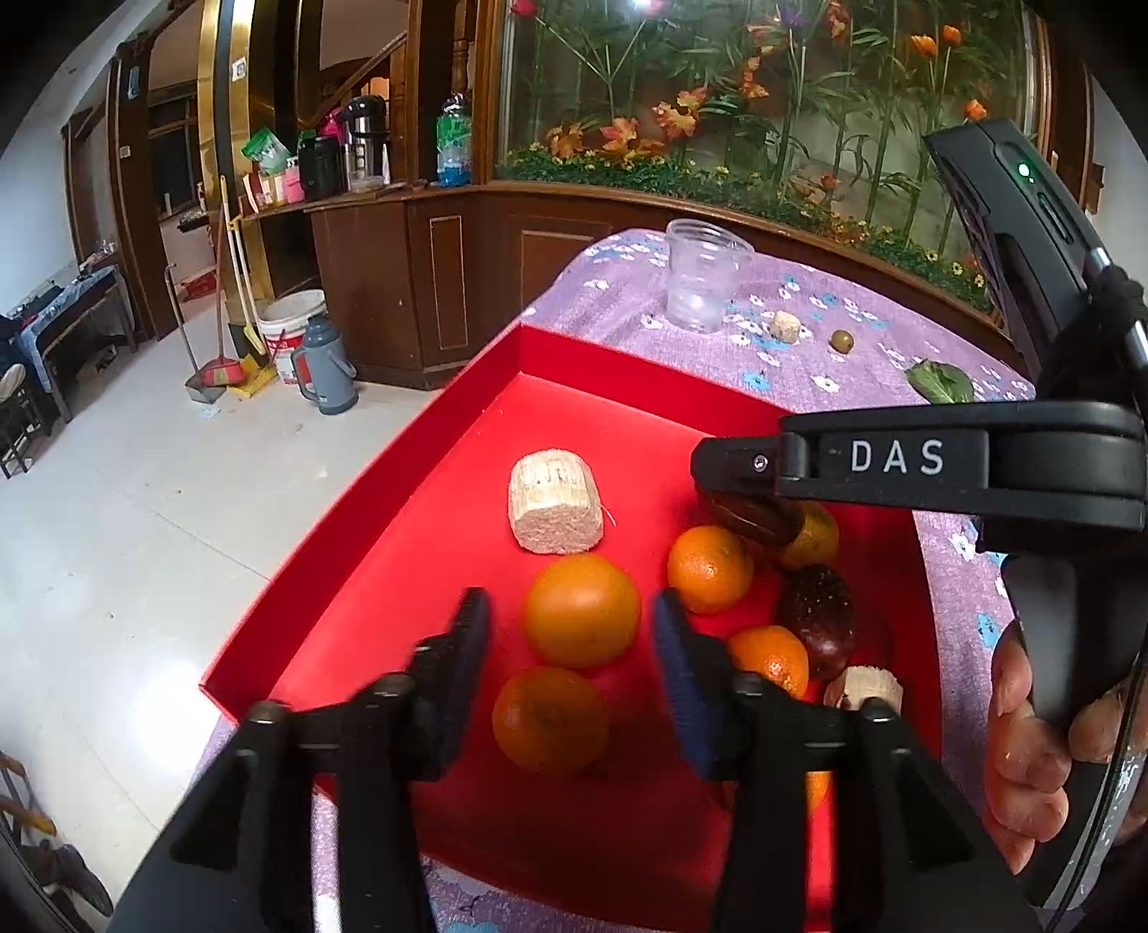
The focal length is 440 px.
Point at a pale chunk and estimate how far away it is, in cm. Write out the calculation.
Pixel: (556, 509)
Edge pixels: (508, 506), (598, 497)
Size in the image = √((598 − 508)² + (506 − 497)²) = 90 px
Real size ≈ 3.3 cm
Depth = focal length × real size ÷ size in the image = 440 × 3.3 ÷ 90 = 16.1 cm
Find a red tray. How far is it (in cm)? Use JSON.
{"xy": [628, 840], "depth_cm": 10.2}
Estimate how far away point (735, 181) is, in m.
1.02
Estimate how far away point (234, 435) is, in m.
1.34
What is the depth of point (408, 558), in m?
0.16
